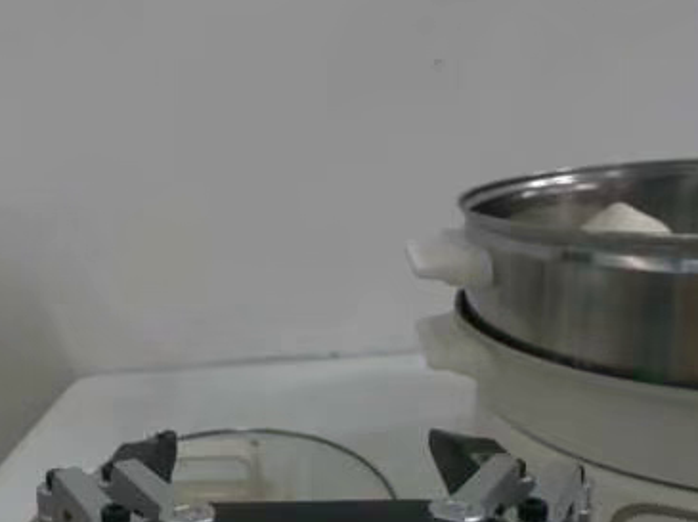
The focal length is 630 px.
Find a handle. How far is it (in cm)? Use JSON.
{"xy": [450, 261], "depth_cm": 38.0}
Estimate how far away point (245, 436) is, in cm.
58.7
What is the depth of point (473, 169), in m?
0.684
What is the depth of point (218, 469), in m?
0.451
